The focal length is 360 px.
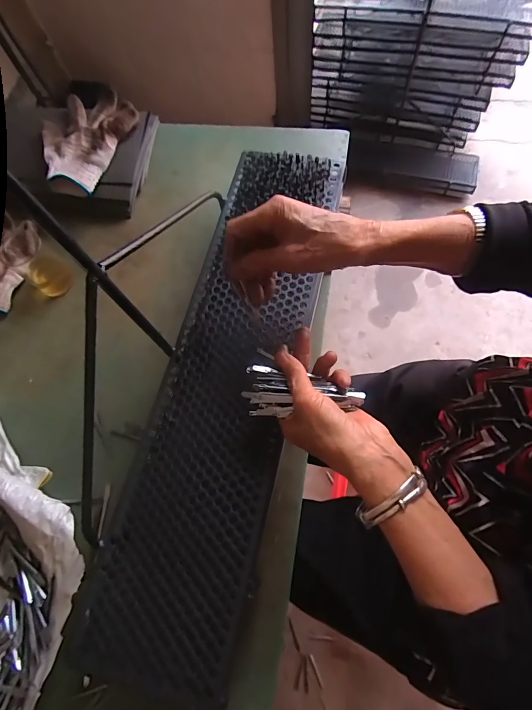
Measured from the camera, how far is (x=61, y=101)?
1114 millimetres

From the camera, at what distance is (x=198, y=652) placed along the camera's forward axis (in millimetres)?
388

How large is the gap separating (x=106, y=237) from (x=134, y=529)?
1.454 feet

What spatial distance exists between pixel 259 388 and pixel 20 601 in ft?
1.148

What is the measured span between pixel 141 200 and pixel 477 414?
586 millimetres

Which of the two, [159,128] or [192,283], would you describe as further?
[159,128]

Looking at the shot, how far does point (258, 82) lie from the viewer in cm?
148.5

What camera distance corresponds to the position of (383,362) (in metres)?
1.118

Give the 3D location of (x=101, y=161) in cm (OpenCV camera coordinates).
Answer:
(-25.7, -30.1, 55.6)

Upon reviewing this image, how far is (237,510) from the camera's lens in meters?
0.432

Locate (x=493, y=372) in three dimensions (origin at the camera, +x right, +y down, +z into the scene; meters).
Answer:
(0.259, 0.019, 0.407)

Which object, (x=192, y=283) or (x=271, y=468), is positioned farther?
(x=192, y=283)

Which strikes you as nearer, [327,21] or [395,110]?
[327,21]

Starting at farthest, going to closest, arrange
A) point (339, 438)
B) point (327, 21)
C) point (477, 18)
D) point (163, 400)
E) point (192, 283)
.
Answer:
point (327, 21) → point (477, 18) → point (192, 283) → point (163, 400) → point (339, 438)

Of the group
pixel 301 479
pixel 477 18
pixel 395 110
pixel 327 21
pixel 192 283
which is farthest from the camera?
pixel 395 110

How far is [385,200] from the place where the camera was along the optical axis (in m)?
1.314

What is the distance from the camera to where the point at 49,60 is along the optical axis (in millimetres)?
1273

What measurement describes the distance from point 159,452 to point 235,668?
0.242 m

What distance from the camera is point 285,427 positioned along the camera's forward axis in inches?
13.23

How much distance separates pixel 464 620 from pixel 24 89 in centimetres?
147.1

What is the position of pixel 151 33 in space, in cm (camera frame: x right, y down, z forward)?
(-39.9, -112.6, 125.1)

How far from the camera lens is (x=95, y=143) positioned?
1.848 feet

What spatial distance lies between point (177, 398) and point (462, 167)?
1.341m
